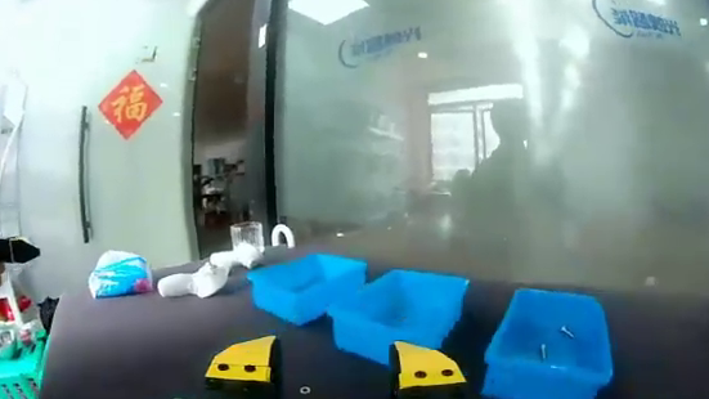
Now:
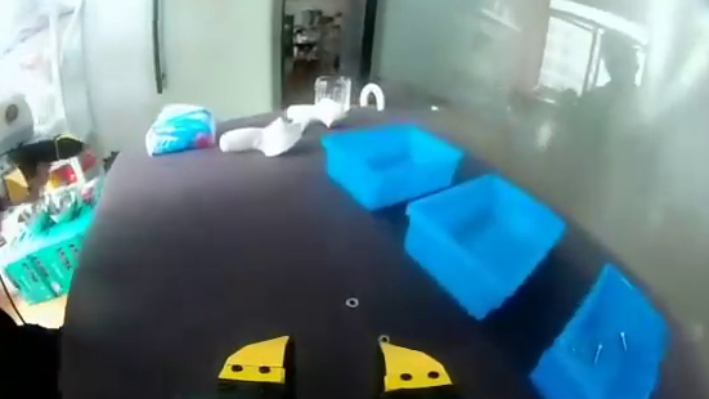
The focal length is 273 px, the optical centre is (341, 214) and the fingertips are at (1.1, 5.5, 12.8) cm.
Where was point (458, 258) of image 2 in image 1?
[384, 333]
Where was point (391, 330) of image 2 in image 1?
out of view
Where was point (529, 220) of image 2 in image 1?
[437, 291]
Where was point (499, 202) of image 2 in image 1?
[408, 286]
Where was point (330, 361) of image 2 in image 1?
out of view
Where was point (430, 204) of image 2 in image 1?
[349, 301]
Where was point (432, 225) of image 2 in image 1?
[356, 317]
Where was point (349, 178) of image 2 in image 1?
[276, 304]
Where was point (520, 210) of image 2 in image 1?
[427, 286]
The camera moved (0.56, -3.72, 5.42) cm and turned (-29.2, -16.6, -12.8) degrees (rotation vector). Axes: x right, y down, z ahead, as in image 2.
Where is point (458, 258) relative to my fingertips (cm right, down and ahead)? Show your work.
Match in image 1: (384, 333)
Lens distortion: too large to triangulate
Estimated depth: about 20.2 cm
Right of the camera: about 9.3 cm
Down from the camera: about 3.5 cm
Offset = (right, down, depth) - fingertips = (9.3, 3.5, 20.2) - (1.1, 5.5, 12.8) = (8.2, -2.0, 7.4) cm
Between the fingers? no
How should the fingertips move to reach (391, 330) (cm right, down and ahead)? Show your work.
Match in image 1: out of view, so can't triangulate
Estimated depth: about 19.5 cm
Right of the camera: about 3.8 cm
Down from the camera: about 9.0 cm
Offset = (right, down, depth) - fingertips = (3.8, 9.0, 19.5) - (1.1, 5.5, 12.8) = (2.7, 3.5, 6.7) cm
Between the fingers? no
